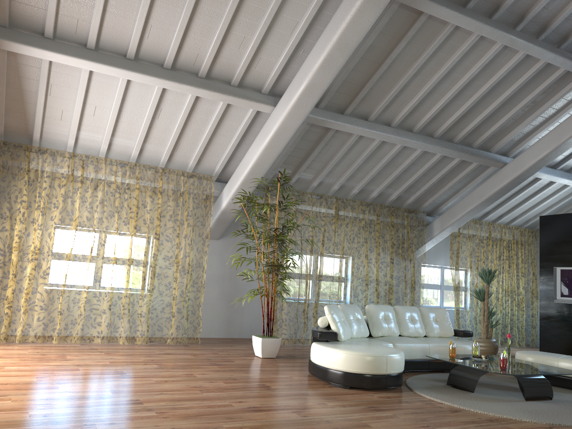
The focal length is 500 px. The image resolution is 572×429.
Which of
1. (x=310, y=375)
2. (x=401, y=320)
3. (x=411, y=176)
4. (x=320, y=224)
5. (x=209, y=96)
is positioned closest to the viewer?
(x=310, y=375)

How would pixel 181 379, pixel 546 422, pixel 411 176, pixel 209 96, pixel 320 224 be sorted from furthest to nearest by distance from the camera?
pixel 320 224 > pixel 411 176 > pixel 209 96 > pixel 181 379 > pixel 546 422

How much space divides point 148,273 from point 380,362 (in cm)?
915

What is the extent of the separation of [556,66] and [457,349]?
4.14 metres

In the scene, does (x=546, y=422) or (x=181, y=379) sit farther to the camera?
(x=181, y=379)

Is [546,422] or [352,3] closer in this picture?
[546,422]

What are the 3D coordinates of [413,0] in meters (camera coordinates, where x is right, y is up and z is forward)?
(1.37, 2.31, 5.34)

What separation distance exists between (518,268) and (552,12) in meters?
13.0

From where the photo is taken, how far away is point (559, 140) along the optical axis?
297 inches

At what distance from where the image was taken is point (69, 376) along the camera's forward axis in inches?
183

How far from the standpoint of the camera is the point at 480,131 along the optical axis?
7.93 meters

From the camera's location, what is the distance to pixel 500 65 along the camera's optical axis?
672 cm

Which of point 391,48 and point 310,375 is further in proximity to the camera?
point 391,48

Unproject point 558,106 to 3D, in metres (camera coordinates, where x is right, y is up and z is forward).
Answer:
(4.22, 1.67, 7.67)

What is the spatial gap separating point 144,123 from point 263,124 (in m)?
1.63

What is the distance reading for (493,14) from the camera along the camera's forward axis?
19.4ft

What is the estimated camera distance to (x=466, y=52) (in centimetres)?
643

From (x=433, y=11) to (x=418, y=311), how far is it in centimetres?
393

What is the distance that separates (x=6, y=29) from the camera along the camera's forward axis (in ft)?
16.8

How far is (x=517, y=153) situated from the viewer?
8623 millimetres

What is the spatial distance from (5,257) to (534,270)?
21032 mm

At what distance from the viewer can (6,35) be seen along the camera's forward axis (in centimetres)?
508

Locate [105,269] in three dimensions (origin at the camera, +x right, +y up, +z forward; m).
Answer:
(-4.78, -1.46, 13.14)
